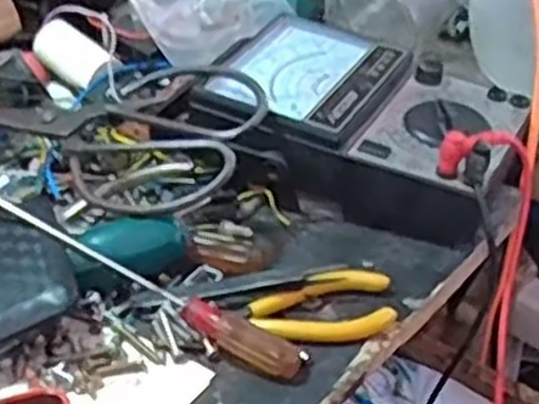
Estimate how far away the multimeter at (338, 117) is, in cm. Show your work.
Endpoints: (192, 95), (478, 220)
Real size ≈ 17.5 cm
Apparent size = sqrt((478 - 192)^2 + (220 - 95)^2) = 312 px
Focal length ≈ 890 px
Depth = focal length * real size / apparent size = 890 * 17.5 / 312 = 49.9 cm
